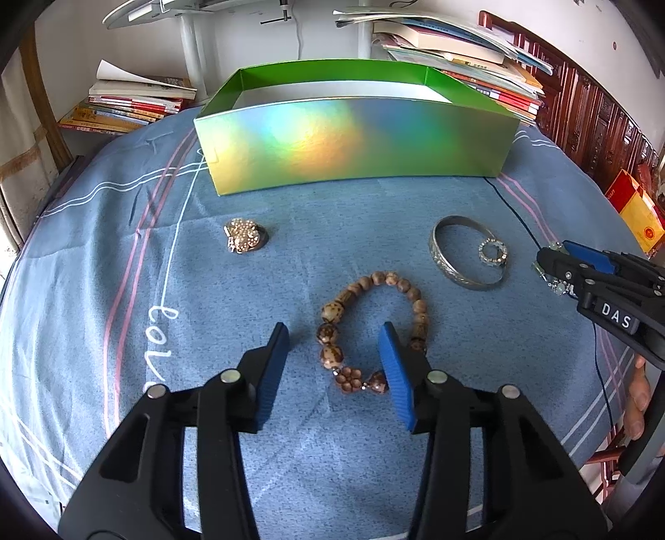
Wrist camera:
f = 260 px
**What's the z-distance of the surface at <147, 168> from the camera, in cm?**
About 24.0 cm

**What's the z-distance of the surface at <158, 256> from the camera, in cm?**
About 16.0 cm

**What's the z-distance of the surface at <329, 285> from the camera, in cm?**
About 14.7 cm

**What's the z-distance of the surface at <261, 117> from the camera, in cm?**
About 14.6 cm

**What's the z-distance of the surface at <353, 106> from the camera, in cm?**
About 14.9 cm

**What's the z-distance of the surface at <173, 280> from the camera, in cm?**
About 14.8 cm

